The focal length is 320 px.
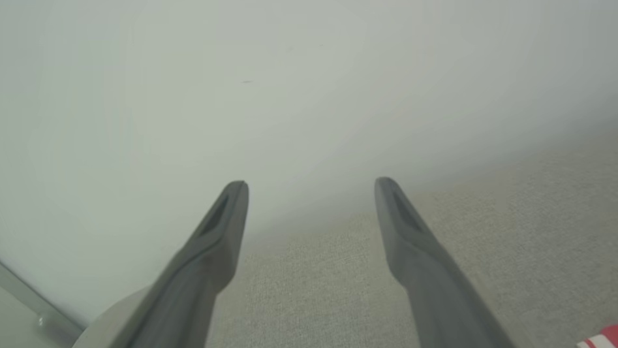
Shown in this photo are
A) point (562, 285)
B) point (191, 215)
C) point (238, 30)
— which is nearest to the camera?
point (562, 285)

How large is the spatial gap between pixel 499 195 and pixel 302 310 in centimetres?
23.8

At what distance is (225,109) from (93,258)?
15.18 inches

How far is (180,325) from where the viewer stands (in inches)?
2.66

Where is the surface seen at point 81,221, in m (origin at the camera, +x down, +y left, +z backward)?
(0.080, 0.383, -0.550)

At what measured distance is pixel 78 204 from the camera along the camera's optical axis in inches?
20.97

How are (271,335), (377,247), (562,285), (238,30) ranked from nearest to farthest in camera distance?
1. (562,285)
2. (271,335)
3. (377,247)
4. (238,30)

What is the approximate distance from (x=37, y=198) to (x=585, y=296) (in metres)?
0.709

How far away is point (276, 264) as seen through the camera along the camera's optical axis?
1.202ft

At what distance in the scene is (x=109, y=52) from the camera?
42.2cm

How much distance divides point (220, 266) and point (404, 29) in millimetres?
436

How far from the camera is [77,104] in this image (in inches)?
17.83

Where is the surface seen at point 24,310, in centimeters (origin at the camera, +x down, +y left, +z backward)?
(25.2, 52.4, -59.4)

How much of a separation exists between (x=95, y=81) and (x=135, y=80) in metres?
0.053

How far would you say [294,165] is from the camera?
52.0 cm

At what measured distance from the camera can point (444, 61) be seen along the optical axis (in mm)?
450

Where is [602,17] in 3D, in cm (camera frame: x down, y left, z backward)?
(-23.3, -43.6, -42.6)

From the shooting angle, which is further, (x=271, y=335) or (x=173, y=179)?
(x=173, y=179)

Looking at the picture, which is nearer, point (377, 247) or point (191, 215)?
point (377, 247)

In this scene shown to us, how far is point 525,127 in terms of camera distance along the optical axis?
50.6 cm

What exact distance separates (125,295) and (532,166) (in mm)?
728

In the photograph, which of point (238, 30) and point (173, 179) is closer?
point (238, 30)

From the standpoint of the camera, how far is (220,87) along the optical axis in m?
0.453
